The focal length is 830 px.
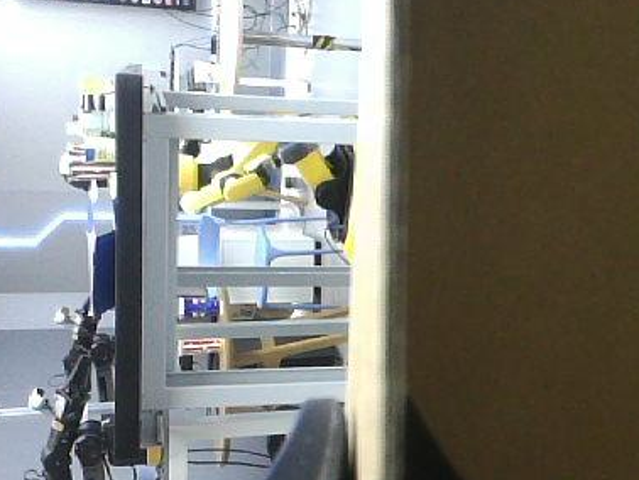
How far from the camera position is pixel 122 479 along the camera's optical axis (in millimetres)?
2214

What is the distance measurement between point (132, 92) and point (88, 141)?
1.28 meters

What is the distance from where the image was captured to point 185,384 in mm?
1956

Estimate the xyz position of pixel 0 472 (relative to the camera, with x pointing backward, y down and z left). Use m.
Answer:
(-5.118, 1.389, 1.895)

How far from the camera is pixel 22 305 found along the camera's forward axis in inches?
263.90

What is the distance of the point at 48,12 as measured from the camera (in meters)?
6.24

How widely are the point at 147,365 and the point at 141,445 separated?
18.9 centimetres

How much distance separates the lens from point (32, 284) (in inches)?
264.11

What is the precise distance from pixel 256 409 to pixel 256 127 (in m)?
0.81

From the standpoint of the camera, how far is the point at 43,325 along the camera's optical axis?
677.6 centimetres

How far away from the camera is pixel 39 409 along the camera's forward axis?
209.8cm

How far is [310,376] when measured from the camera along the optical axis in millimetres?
2091

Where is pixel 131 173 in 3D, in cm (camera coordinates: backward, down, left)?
(-180.1, -14.3, 40.1)

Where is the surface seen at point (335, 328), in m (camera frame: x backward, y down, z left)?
(-3.387, 0.361, -0.066)

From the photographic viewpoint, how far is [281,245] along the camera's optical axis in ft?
17.99
